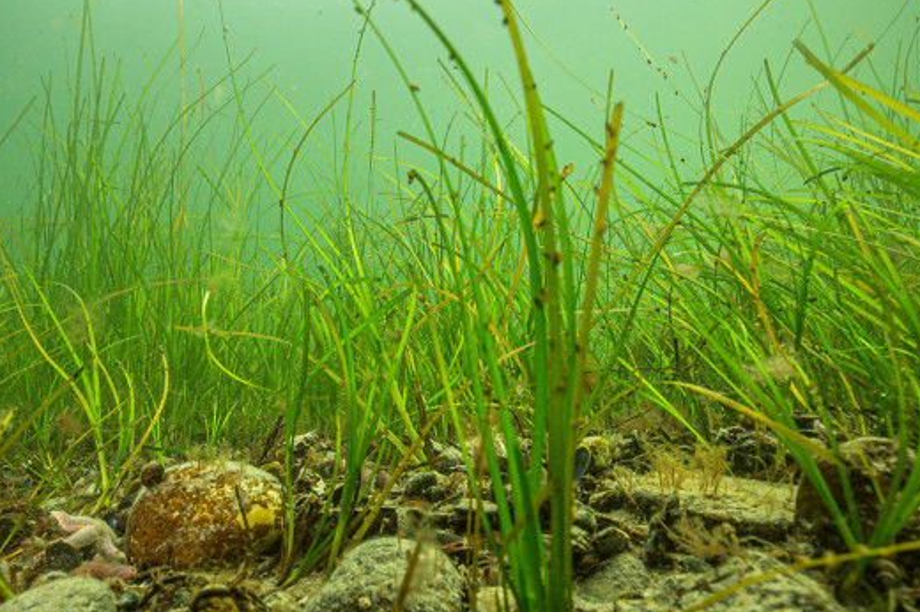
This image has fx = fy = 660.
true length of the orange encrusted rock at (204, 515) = 12.5 cm
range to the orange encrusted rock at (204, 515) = 51.4 cm
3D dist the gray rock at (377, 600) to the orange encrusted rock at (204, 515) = 21.0 cm
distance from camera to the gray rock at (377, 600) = 35.7 cm
